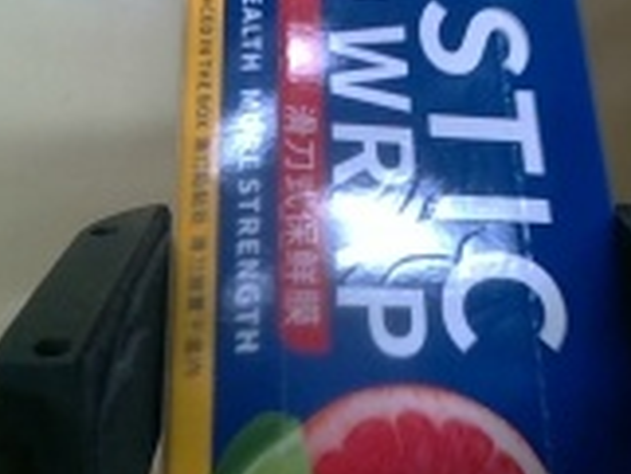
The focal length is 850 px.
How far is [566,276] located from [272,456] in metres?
0.037

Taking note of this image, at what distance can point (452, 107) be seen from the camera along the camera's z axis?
0.312 ft

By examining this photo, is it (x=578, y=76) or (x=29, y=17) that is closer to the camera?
(x=578, y=76)

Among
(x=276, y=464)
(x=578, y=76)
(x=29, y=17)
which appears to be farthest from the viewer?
(x=29, y=17)

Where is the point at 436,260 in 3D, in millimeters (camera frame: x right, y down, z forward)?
(13, 2, 89)

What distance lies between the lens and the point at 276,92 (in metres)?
0.092

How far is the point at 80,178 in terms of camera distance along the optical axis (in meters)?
0.229

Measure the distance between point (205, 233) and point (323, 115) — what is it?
0.060 feet

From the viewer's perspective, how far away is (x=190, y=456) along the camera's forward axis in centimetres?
8.0

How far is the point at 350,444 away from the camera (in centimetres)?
8.1

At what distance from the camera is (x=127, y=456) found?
7.8cm

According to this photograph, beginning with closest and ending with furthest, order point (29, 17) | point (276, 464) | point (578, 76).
point (276, 464)
point (578, 76)
point (29, 17)

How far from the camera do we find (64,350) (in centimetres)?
7.2

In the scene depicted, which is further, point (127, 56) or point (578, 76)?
point (127, 56)

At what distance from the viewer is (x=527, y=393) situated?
86mm

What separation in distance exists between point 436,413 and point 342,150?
0.029 metres

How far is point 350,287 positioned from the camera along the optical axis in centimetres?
8.6

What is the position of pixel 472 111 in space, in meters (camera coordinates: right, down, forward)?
(0.018, -0.014, 0.095)

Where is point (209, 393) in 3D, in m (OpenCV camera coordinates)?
(-0.010, 0.015, 0.082)

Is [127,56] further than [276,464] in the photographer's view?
Yes

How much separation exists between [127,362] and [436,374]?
3.0 centimetres

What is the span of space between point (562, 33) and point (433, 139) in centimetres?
2.3
